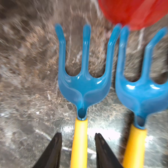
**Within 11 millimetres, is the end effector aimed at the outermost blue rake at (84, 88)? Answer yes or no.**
no

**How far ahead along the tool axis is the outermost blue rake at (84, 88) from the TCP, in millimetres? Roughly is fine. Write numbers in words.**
fifty-one millimetres

